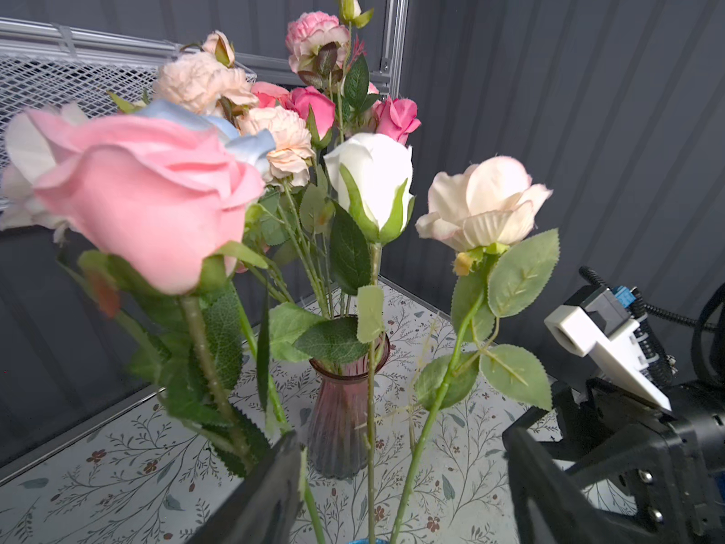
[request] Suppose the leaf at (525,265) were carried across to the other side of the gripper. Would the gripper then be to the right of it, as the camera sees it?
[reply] Yes.
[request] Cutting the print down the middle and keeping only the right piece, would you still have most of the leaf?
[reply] Yes.
